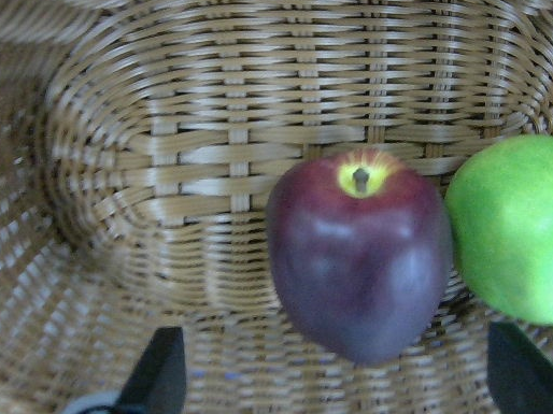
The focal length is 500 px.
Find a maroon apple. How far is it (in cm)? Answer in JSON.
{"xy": [357, 258], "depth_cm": 18.3}
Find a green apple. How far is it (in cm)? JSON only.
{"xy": [548, 225], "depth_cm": 19.5}
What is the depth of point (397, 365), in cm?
25.3
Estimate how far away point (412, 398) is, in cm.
24.3
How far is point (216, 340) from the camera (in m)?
0.245
